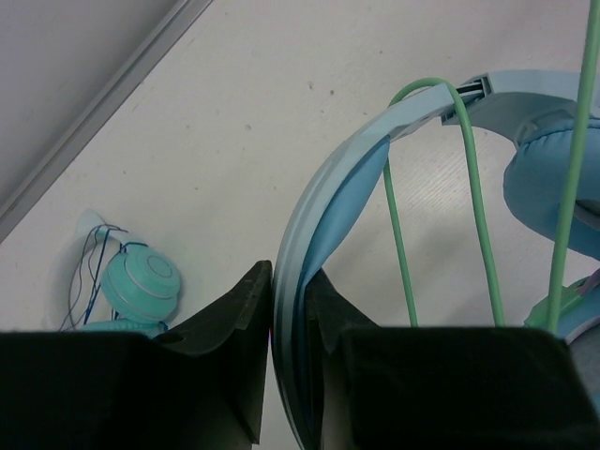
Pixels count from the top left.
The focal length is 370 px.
Question: The headband at pixel (x=323, y=220) or the point at (x=536, y=202): which one is farther away from the camera?
Answer: point at (x=536, y=202)

Question: What's the range from the camera to the point at (x=501, y=86) in centimetres? Leave out the unit.
Answer: 12.9

Question: Measure the straight-line distance from the headband at pixel (x=323, y=220) to the point at (x=536, y=202). [centimetres] Leave out the unit.
Answer: 9.7

Question: So how far away from us is the blue ear cup at pixel (x=553, y=183) in this picture in centimetres? Leave out the unit.
Answer: 14.2

Question: Which is further off, the point at (x=409, y=293) or the point at (x=134, y=209)?
Answer: point at (x=134, y=209)

